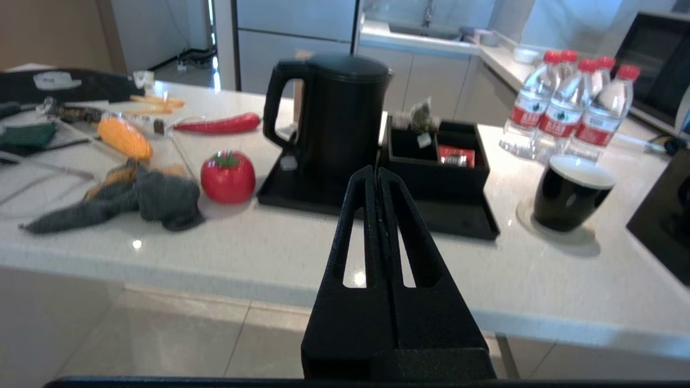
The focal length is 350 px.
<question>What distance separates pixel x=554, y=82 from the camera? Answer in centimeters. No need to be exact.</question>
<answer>That's 69 cm.</answer>
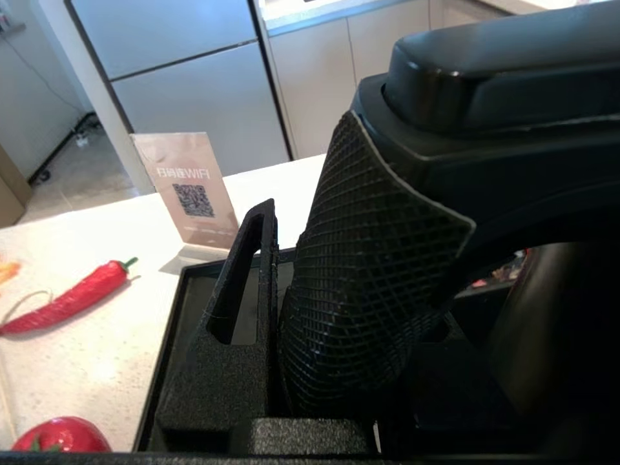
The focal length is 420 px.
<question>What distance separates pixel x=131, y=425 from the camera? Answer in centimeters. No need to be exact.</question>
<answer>That's 34 cm.</answer>
